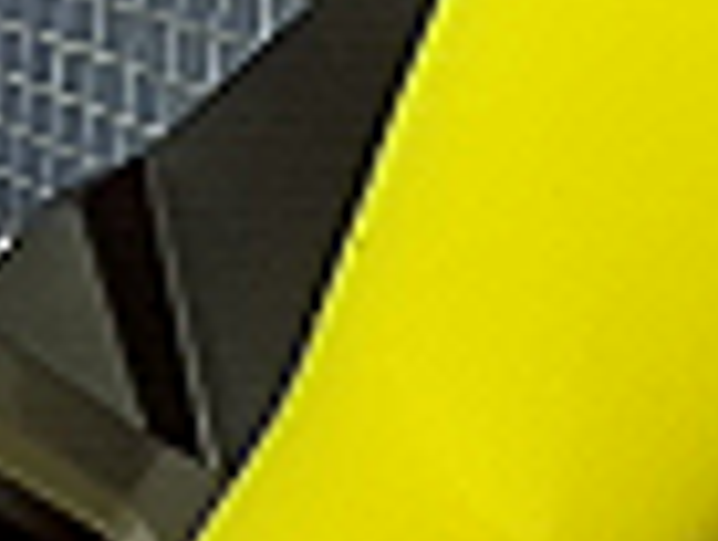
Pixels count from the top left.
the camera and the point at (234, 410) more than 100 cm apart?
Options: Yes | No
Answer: No
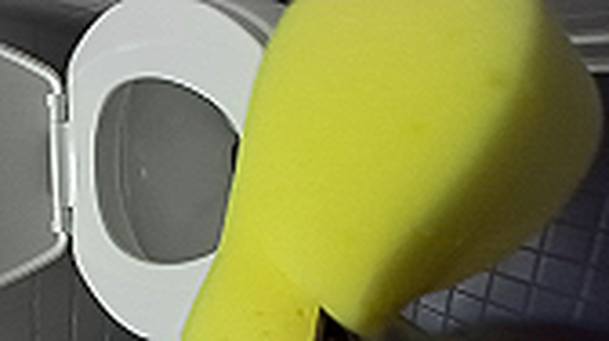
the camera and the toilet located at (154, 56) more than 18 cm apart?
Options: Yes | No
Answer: Yes
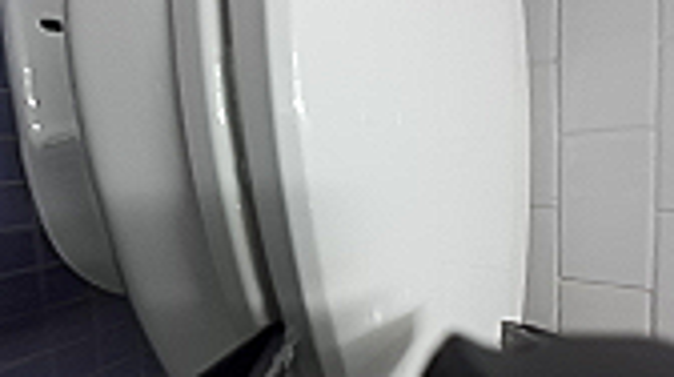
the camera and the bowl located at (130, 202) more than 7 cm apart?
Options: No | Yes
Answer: Yes
